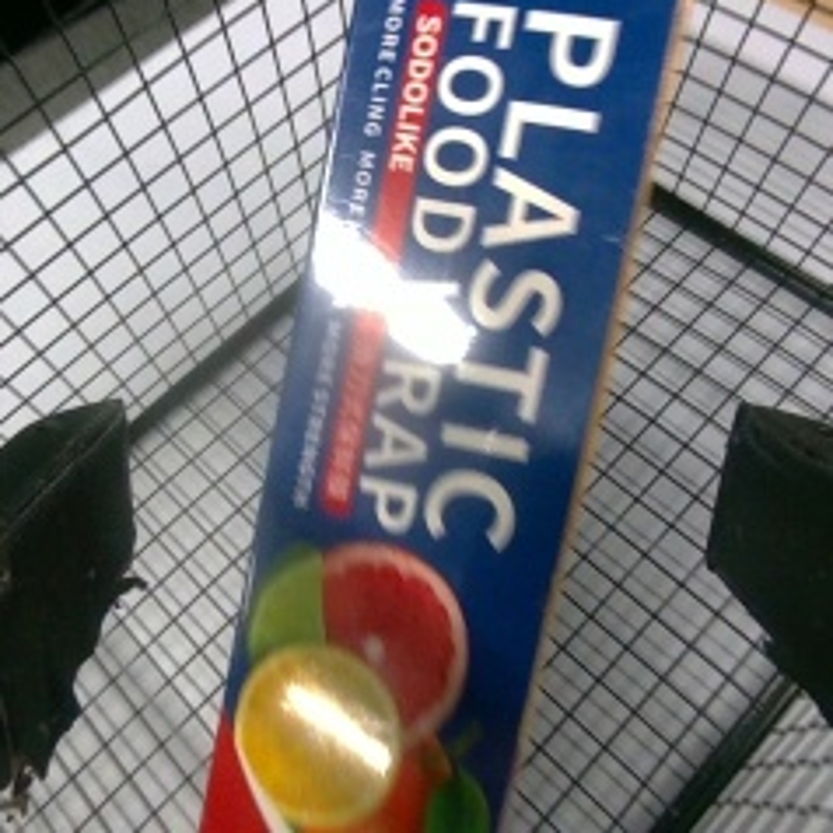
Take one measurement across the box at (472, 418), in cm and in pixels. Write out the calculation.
Real span ≈ 5.0 cm
Edge pixels: (286, 383), (588, 441)
Span in pixels = √((588 − 286)² + (441 − 383)²) = 308 px
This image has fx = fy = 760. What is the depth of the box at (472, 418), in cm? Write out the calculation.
Distance = focal length × real span ÷ span in pixels = 760 × 5.0 ÷ 308 = 12.3 cm
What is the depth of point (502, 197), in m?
0.12
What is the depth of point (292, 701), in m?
0.13
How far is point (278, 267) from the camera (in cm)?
28.7
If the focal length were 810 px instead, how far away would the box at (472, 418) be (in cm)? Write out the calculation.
Distance = focal length × real span ÷ span in pixels = 810 × 5.0 ÷ 308 = 13.1 cm
